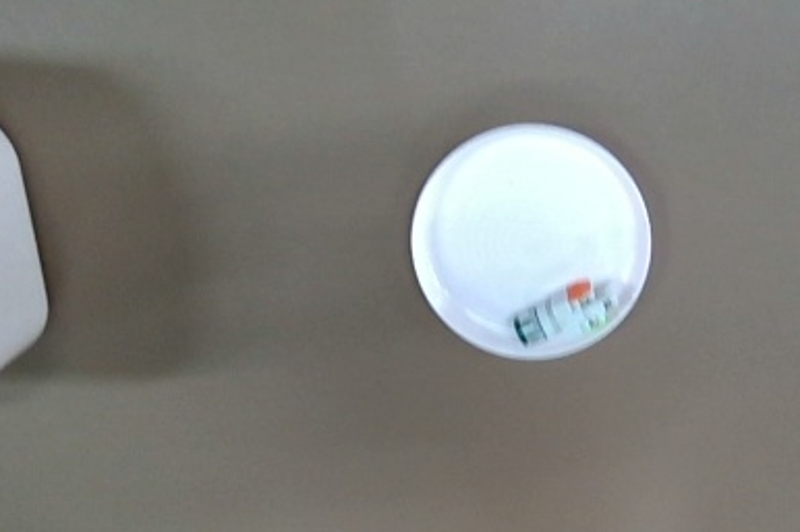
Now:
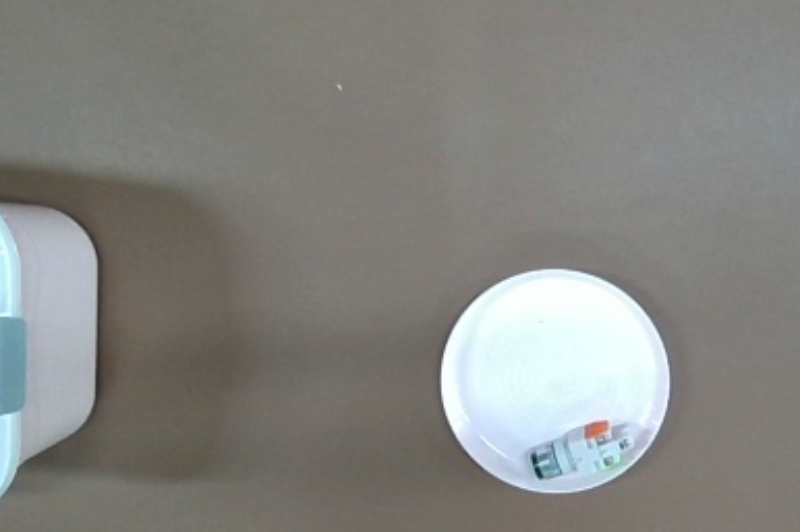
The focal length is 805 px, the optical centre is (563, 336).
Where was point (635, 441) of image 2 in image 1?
[619, 299]
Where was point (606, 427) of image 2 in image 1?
[588, 287]
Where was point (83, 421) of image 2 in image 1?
[41, 328]
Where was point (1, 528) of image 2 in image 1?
out of view
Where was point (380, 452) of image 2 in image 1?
[358, 330]
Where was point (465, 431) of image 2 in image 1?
[444, 304]
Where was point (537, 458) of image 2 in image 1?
[520, 323]
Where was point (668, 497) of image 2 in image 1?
[655, 350]
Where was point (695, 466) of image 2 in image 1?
[680, 318]
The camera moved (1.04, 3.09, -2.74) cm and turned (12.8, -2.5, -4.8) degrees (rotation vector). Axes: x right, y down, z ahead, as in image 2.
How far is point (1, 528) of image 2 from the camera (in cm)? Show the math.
In image 1: out of view, so can't triangulate
Depth by eye ~ 70.1 cm
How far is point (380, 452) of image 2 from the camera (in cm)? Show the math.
In image 1: (358, 330)
Lens distortion: small
Without the rotation = (358, 330) rotated by (-12.8, 2.5, 4.8) degrees = (385, 495)
Shift in y = 495 - 452 = 43 px
Pixels from centre = 495 - 336 = 159 px
Depth = (focal length * move down - pixels from centre * move ahead) / shift = (805 * 3.09 - 159 * (-2.74)) / 43 = (2487.45 - (-435.66)) / 43 = 2923.11 / 43 = 68.0 cm
